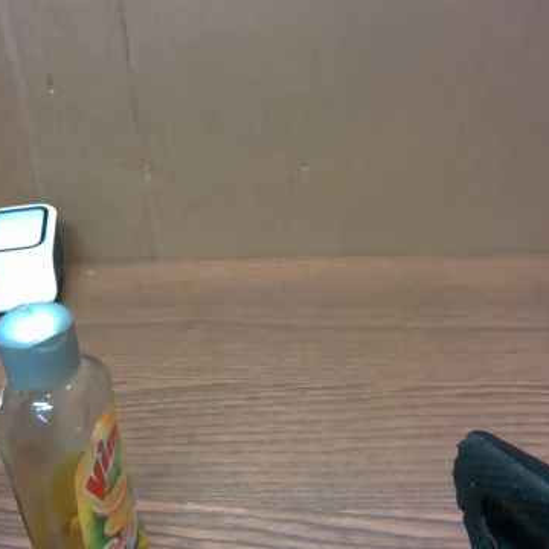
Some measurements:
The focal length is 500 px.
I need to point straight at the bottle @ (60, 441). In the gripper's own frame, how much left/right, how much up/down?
6.6 centimetres to the left, 7.6 centimetres down.
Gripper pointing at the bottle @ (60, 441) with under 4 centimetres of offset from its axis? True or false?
False.
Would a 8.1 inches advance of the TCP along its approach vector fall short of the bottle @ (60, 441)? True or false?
False.
